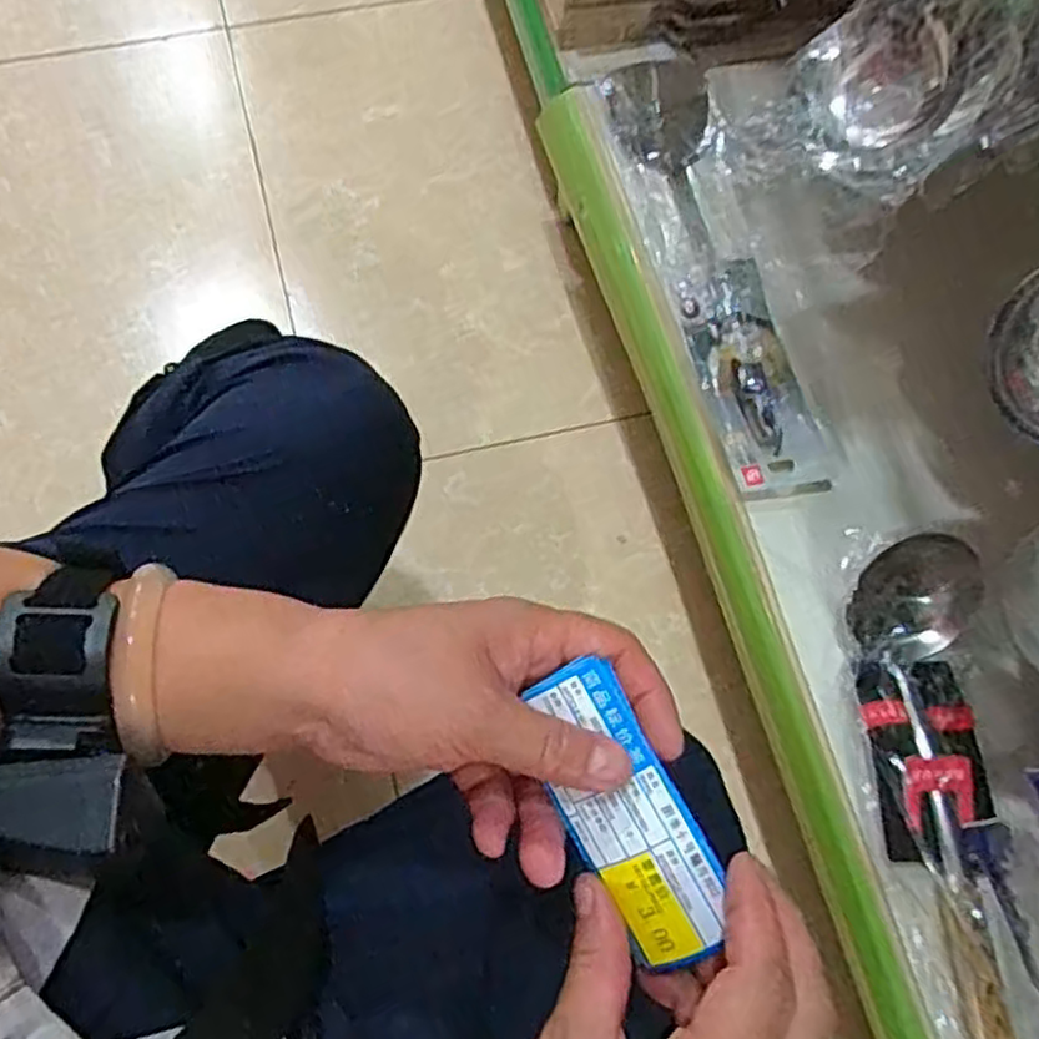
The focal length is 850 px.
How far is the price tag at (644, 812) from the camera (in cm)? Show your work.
Endpoints: (549, 675), (706, 961)
Real size ≈ 10.8 cm
Apparent size = sqrt((706 - 549)^2 + (961 - 675)^2) = 326 px
Depth = focal length * real size / apparent size = 850 * 10.8 / 326 = 28.2 cm
